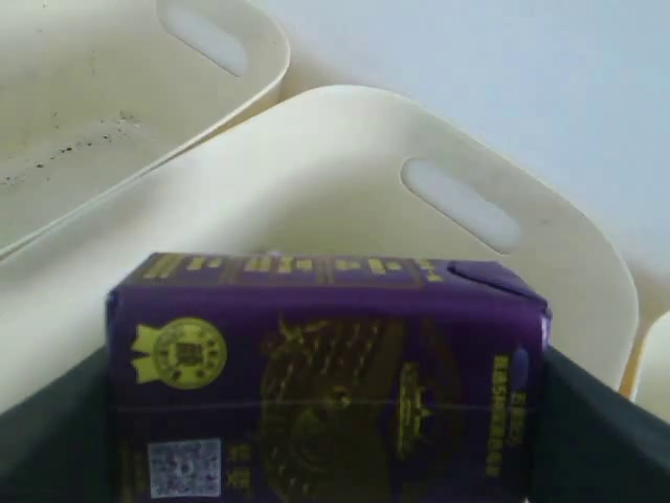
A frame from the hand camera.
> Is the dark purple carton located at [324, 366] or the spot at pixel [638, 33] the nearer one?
The dark purple carton located at [324, 366], it seems.
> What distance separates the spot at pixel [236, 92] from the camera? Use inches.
That's 13.6in.
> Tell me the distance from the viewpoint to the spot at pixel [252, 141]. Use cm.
The spot at pixel [252, 141] sits about 23.9cm away.
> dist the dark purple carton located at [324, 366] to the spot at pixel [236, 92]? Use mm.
approx 287mm
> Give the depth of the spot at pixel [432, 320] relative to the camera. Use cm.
9.1cm or so.
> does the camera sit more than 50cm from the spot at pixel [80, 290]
no
